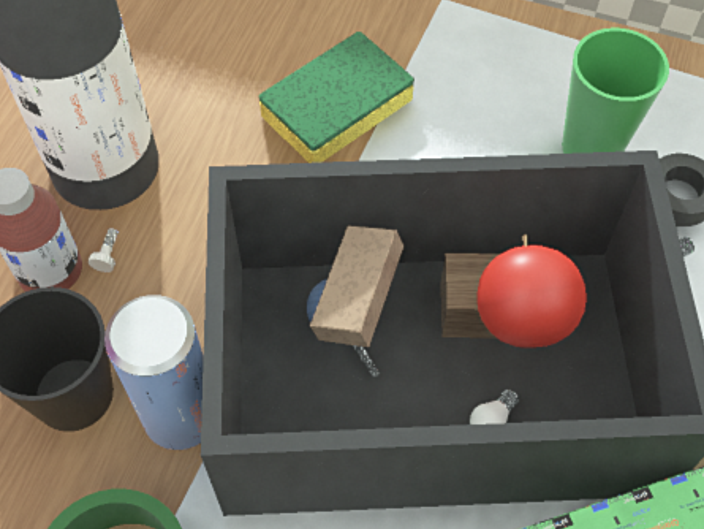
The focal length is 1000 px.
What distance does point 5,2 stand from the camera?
59.5 centimetres

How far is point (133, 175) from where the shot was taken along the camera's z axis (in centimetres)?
77.0

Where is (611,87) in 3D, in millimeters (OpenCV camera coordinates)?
(206, -140, 793)

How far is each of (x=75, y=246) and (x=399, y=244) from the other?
24.7 centimetres

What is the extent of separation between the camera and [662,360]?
641mm

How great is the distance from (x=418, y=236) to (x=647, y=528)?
0.844 feet

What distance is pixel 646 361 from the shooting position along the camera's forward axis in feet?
2.21

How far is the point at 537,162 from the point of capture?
66.4cm

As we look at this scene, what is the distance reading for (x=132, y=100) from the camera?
28.30 inches

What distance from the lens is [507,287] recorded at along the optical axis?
629 millimetres

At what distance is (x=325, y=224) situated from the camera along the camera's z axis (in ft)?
2.32

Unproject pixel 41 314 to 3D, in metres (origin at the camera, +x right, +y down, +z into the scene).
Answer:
(-0.209, 0.034, 0.671)

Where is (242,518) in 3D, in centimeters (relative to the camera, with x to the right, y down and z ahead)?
(-7.3, 17.0, 66.4)

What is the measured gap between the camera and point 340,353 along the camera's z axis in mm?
722

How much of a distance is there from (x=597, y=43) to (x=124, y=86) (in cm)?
35.2
